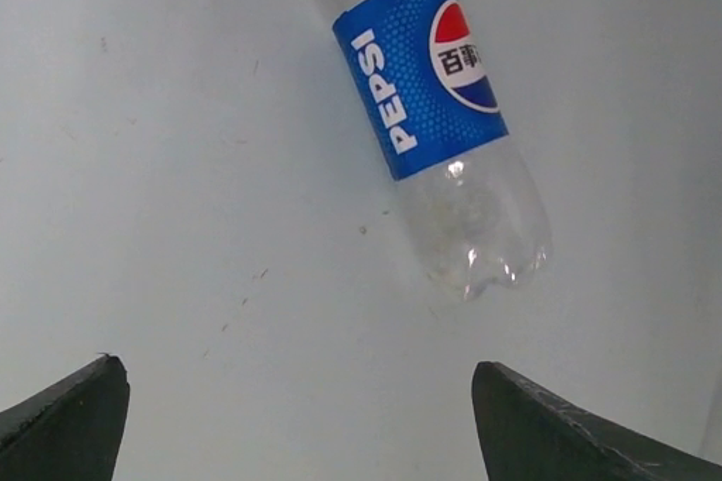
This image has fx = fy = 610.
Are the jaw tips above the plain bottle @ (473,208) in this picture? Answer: no
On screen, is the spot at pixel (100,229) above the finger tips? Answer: yes
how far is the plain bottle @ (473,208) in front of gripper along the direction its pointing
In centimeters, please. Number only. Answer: 13.2
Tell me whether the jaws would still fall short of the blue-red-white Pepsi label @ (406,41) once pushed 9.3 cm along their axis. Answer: yes
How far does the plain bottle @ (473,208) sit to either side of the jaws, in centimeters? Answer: 8.1 to the right
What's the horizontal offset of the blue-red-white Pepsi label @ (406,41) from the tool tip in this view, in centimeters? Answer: 4.7 to the right
